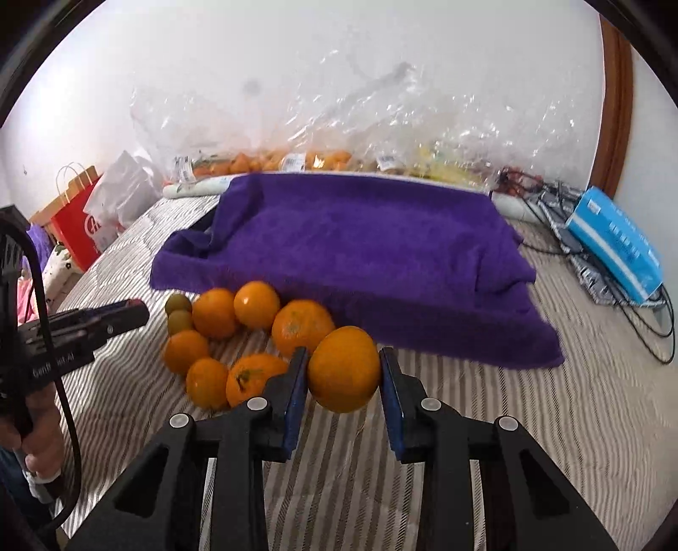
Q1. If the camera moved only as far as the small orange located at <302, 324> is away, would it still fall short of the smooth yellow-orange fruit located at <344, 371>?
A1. No

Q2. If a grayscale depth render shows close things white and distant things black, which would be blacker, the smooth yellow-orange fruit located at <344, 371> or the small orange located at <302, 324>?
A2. The small orange

